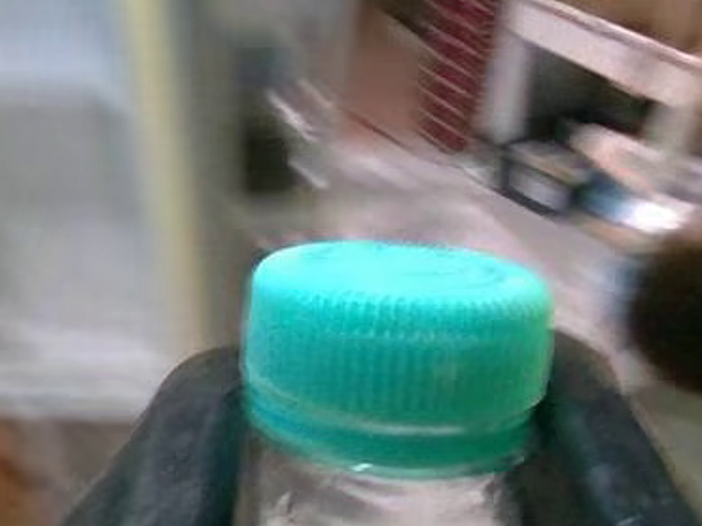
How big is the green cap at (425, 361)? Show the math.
True size ≈ 3.0 cm
Edges: (244, 342), (547, 375)
Apparent size = √((547 - 244)² + (375 - 342)²) = 305 px
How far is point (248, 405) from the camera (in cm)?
7.6
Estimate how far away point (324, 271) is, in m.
0.072
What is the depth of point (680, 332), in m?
0.888
